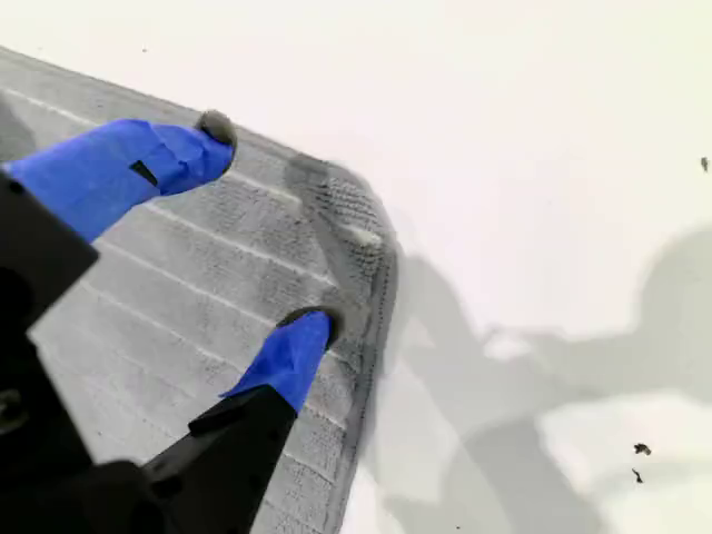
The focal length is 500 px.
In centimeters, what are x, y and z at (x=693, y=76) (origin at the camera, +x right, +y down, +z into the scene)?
(7.7, -4.4, 11.6)

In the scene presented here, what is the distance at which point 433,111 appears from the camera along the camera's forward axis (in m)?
0.146

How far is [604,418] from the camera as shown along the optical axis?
0.144m

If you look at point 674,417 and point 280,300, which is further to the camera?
point 280,300

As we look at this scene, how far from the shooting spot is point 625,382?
140mm

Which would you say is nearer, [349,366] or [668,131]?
[668,131]

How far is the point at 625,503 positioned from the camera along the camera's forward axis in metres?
0.145

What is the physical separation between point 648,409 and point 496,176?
0.076 metres

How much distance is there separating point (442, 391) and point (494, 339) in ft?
0.088

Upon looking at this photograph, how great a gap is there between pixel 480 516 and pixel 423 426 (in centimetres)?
3.4

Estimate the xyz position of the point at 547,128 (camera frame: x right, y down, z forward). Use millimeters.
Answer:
(50, -37, 135)

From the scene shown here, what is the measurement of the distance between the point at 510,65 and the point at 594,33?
21 millimetres

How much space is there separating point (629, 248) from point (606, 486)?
0.231 feet

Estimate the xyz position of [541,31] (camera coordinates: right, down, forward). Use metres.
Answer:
(0.046, -0.059, 0.128)

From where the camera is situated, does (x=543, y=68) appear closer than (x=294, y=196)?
Yes

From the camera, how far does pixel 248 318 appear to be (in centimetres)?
19.0

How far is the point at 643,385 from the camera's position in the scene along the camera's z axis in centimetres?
13.7

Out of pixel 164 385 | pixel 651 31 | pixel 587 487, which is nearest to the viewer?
pixel 651 31

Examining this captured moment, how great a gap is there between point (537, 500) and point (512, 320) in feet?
0.190

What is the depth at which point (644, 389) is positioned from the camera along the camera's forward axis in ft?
0.451

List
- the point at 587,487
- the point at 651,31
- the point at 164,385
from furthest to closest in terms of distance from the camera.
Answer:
1. the point at 164,385
2. the point at 587,487
3. the point at 651,31

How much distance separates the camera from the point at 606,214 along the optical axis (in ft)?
0.440

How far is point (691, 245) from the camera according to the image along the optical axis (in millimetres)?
125
